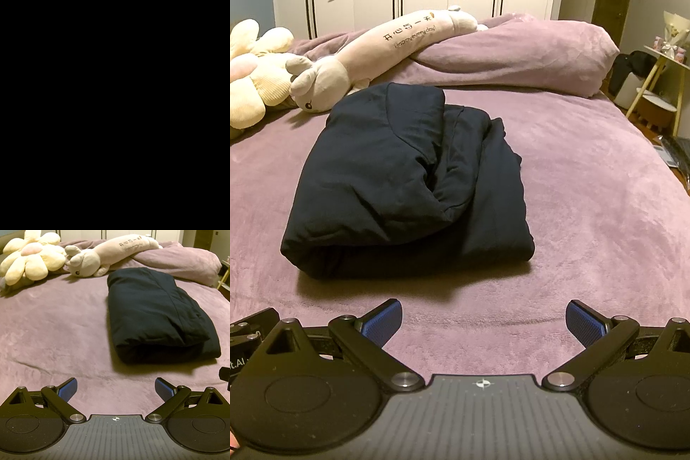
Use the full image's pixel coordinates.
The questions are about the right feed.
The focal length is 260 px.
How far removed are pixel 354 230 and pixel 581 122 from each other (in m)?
0.57

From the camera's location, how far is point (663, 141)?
4.878 ft

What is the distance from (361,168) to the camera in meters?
0.26

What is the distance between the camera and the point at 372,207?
23.4cm

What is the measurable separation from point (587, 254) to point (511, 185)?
13.3 centimetres

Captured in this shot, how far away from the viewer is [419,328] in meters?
0.26

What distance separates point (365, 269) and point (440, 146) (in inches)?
6.56

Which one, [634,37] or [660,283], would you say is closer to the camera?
[660,283]

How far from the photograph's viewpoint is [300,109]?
68.7cm

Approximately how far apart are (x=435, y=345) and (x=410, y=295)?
64 millimetres

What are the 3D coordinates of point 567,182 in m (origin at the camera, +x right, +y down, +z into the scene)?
(0.175, -0.079, 0.405)

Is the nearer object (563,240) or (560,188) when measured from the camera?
(563,240)

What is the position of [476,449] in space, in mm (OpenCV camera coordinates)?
(2, 39, 35)

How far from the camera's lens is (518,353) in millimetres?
240

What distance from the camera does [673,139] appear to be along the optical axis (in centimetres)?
143.6

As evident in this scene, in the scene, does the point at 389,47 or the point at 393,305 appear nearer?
the point at 393,305

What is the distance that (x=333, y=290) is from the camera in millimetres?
283
